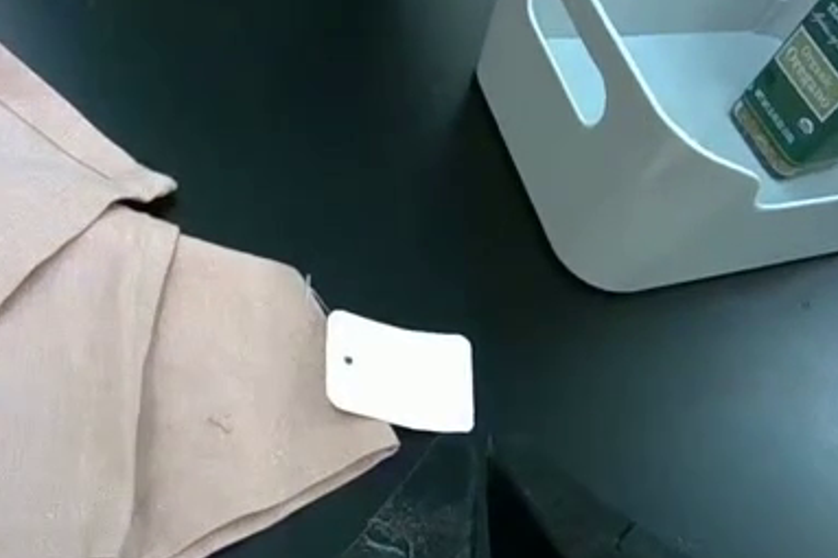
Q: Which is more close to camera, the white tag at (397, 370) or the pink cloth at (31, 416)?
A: the pink cloth
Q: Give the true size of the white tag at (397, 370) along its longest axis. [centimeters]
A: ~4.7 cm
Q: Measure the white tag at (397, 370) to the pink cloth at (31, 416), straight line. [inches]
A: ~4.0 in
